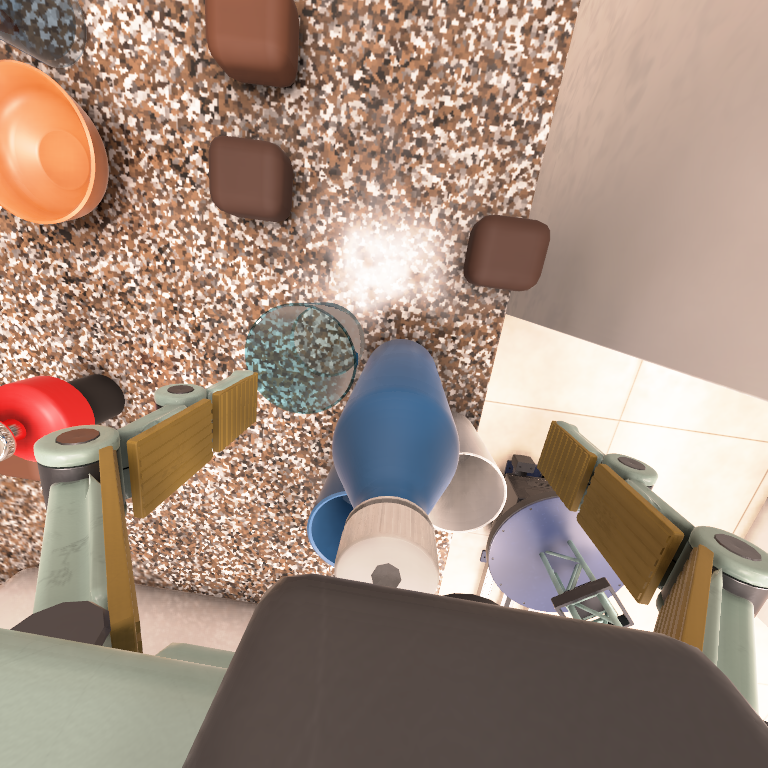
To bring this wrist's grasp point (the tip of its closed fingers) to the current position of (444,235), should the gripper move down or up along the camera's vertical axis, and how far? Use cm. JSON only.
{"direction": "up", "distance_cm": 15.7}

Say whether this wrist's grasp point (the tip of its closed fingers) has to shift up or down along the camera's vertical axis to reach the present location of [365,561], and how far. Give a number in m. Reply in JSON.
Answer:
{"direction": "down", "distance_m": 0.034}

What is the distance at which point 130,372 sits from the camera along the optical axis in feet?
1.196

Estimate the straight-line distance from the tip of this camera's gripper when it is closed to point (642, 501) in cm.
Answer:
12.0

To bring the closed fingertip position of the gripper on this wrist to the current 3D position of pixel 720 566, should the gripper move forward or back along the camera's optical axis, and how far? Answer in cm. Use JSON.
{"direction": "back", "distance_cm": 10.3}

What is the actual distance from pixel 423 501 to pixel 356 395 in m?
0.077

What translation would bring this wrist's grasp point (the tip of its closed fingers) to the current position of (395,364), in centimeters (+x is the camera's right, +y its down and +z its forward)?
(-0.2, -3.5, 2.4)

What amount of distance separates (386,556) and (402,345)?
21.2 centimetres

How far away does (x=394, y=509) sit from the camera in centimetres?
11.3

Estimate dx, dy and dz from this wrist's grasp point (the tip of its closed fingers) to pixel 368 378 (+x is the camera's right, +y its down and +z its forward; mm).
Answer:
(-20, -26, 10)

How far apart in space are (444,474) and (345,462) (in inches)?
1.85

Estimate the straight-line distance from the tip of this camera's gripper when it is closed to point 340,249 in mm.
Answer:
191

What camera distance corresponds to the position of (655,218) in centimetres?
29.4

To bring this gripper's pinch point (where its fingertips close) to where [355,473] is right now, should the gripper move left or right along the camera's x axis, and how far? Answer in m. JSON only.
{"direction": "left", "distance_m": 0.022}

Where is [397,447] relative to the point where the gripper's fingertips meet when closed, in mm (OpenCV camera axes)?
(-4, 6, -58)

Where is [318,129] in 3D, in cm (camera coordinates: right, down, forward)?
(-5.6, -21.8, 28.5)

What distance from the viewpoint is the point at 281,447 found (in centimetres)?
38.0

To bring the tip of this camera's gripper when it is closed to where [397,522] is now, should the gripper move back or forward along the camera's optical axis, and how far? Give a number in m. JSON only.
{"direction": "back", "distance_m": 0.097}

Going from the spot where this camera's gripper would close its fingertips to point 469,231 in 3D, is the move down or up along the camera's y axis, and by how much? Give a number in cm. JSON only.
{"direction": "up", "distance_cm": 16.0}

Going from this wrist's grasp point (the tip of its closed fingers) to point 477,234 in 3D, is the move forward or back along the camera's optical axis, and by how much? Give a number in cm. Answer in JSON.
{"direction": "forward", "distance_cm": 6.3}
